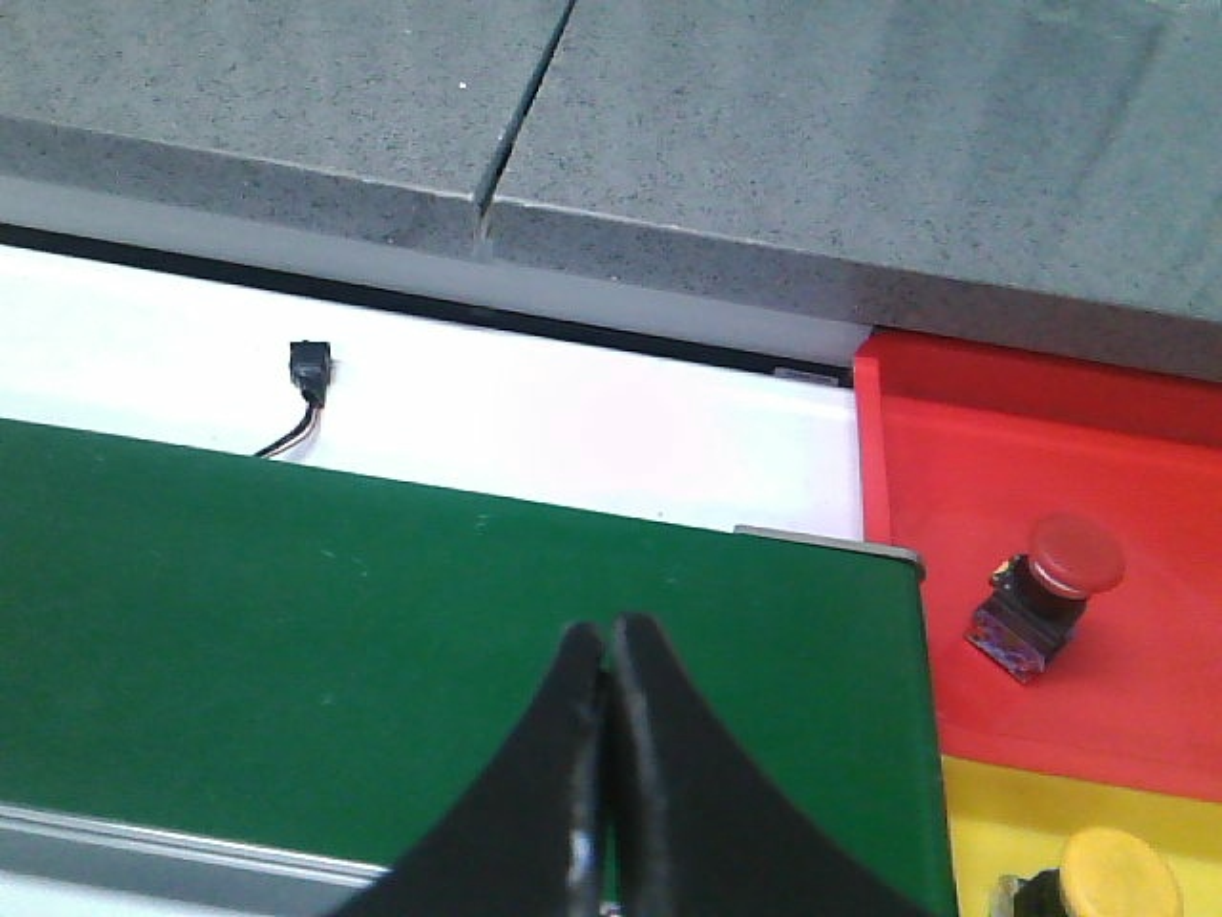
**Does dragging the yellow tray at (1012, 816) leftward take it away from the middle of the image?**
no

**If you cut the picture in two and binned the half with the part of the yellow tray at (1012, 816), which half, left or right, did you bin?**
right

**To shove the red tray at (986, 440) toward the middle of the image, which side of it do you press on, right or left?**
right

